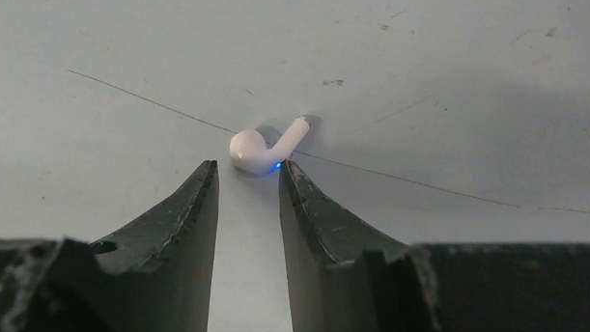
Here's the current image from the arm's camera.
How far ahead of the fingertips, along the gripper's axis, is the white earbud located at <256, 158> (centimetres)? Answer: Looks like 0.7 centimetres.
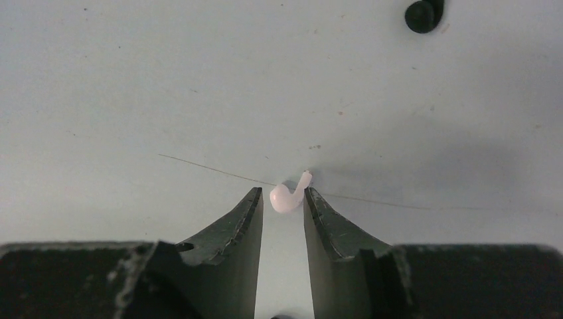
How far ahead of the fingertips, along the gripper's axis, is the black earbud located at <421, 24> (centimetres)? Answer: Looks like 8.6 centimetres.
